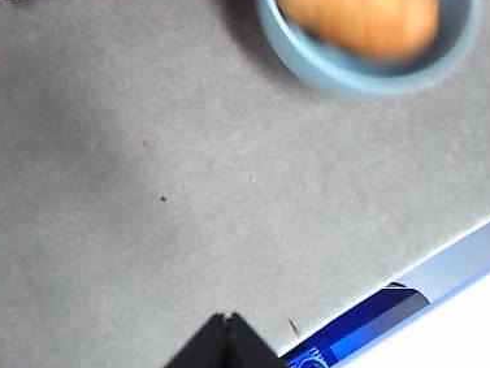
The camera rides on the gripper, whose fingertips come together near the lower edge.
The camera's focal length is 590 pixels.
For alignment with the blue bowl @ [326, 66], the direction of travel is right.
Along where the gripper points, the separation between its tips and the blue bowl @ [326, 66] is 23 centimeters.
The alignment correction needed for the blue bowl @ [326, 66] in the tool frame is 6 centimeters to the right and 3 centimeters up.
